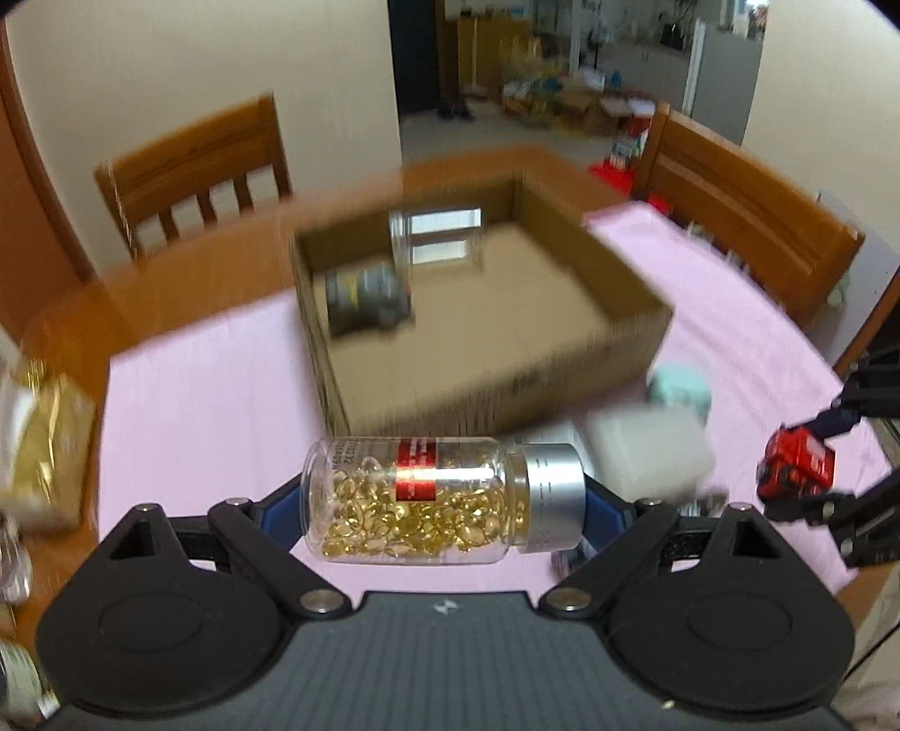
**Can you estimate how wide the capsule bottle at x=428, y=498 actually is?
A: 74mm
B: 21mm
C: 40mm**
C

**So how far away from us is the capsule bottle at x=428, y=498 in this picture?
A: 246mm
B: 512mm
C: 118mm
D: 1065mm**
C

